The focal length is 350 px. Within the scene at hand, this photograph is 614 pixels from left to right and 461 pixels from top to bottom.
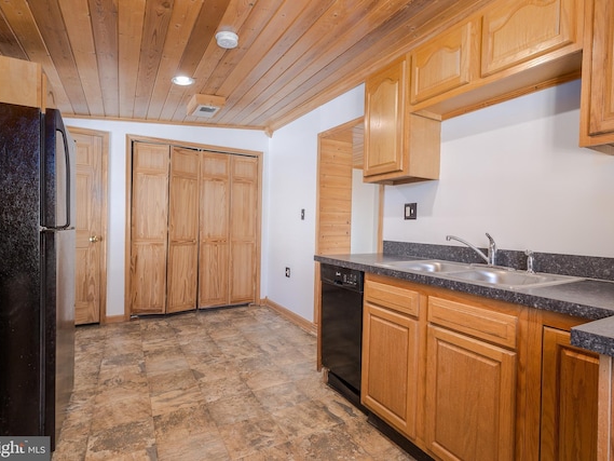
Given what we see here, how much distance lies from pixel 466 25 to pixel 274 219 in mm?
3188

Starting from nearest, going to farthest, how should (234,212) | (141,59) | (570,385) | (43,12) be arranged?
1. (570,385)
2. (43,12)
3. (141,59)
4. (234,212)

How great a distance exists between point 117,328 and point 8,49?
2579 millimetres

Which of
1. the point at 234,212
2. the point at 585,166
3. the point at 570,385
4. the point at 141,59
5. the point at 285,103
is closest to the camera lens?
the point at 570,385

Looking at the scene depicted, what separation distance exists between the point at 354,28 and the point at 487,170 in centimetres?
115

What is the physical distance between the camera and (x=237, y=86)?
3.09 meters

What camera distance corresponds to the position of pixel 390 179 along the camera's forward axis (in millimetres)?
2411

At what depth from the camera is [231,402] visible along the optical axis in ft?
7.40

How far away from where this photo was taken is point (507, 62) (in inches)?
61.1

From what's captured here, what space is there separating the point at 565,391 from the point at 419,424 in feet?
2.42

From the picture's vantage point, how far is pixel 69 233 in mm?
2082

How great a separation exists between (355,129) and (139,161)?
2402mm

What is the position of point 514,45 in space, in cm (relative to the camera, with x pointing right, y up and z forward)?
(91, 81, 152)

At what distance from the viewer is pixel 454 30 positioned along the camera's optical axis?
178 centimetres

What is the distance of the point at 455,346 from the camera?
147cm

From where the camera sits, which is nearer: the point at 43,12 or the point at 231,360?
the point at 43,12

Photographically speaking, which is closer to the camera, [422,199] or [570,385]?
[570,385]

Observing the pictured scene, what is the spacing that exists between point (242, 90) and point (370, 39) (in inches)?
53.5

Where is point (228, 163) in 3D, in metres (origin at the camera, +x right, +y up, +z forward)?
(-0.97, 0.83, 4.42)

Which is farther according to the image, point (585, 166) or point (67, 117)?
point (67, 117)

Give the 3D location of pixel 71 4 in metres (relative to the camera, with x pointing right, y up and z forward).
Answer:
(-1.21, 1.16, 1.87)

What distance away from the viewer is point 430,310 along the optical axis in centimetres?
159

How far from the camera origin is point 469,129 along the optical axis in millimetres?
2080
